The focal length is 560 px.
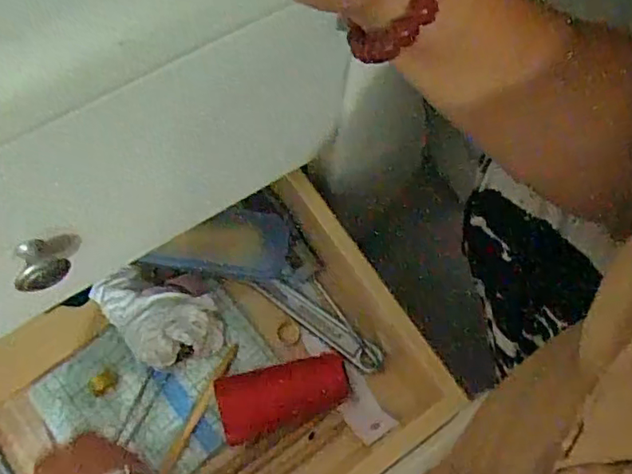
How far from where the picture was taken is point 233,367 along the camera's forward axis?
46.2 cm

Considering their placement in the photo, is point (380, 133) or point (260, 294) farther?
point (260, 294)

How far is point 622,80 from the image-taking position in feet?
0.782

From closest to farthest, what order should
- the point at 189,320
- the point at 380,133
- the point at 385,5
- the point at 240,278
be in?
the point at 385,5 → the point at 380,133 → the point at 189,320 → the point at 240,278

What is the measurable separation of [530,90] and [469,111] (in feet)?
0.085

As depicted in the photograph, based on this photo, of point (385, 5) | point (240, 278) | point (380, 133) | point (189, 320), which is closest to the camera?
point (385, 5)

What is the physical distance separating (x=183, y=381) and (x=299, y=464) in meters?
0.113

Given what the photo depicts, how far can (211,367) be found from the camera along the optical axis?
1.506 ft

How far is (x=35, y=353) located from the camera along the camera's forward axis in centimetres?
45.3

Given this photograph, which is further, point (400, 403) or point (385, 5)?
point (400, 403)

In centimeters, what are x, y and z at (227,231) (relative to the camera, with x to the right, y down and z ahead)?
(-7.2, -0.5, 46.0)

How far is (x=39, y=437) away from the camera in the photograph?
0.440 meters

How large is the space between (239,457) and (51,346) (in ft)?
0.581

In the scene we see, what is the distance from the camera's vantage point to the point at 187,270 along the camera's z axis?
0.462m

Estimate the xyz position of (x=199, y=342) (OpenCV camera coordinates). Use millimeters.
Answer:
(-88, 80, 425)

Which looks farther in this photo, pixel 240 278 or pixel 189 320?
pixel 240 278

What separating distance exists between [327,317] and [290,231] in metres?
0.080

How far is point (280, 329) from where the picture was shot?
1.554 ft

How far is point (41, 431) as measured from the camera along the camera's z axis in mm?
442

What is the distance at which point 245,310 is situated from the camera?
47.2cm

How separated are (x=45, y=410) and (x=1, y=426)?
1.36 inches

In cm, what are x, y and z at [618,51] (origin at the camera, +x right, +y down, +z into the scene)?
(12.3, -7.5, 22.8)

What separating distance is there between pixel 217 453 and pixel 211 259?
0.153m
